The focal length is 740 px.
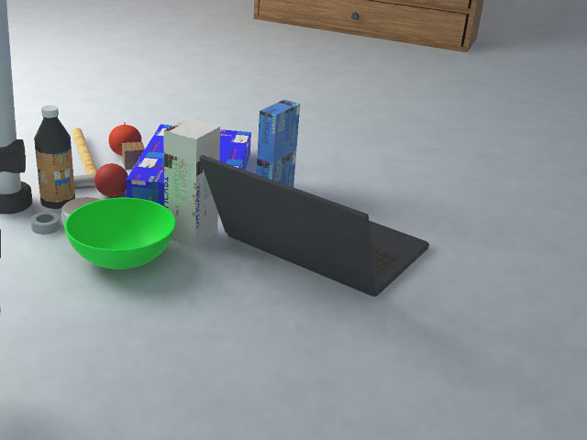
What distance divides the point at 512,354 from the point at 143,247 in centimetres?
58.9

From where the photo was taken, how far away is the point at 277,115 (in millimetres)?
1397

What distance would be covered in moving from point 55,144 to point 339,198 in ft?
1.868

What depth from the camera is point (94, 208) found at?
4.251 ft

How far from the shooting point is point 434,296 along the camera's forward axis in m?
1.230

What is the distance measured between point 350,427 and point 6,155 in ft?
2.618

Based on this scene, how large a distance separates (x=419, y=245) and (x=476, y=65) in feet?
4.213

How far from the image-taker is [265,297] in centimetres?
119.2

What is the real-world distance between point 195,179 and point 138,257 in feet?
0.544

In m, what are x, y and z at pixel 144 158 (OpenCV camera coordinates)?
(-0.305, -0.127, 1.505)

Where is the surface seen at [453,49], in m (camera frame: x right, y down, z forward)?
(0.558, -0.596, 2.594)

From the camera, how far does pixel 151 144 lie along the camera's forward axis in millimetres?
1569

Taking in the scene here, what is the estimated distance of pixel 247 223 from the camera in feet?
4.194

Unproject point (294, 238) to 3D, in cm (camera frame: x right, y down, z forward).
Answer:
(0.2, 3.1, 122.4)

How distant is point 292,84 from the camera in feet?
7.047

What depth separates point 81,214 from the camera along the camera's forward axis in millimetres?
1274

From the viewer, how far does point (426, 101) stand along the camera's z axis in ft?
6.885
